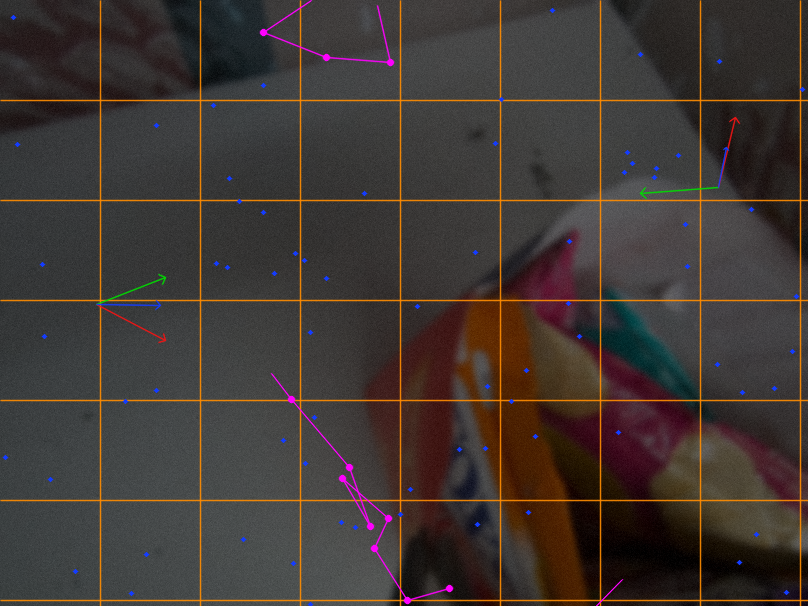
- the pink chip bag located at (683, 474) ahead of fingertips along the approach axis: 0.059 meters
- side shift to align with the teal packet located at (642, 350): 0.113 meters to the right
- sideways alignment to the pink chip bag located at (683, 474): 0.110 meters to the right
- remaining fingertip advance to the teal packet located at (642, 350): 0.111 meters
